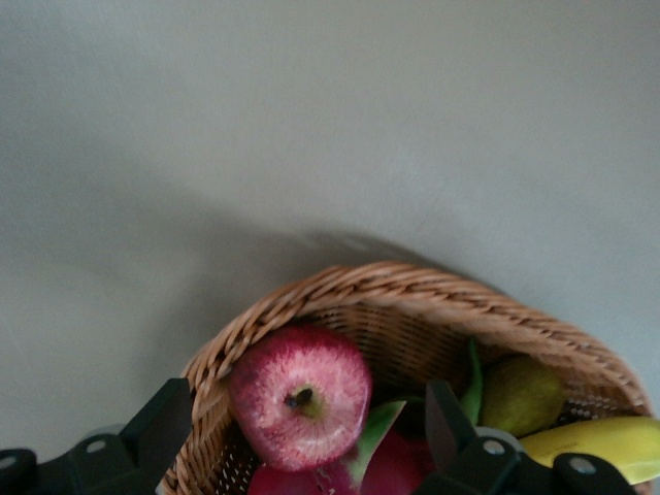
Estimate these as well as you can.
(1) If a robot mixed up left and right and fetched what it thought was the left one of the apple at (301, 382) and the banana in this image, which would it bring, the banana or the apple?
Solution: the banana
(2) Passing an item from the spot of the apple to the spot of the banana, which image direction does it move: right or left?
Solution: right
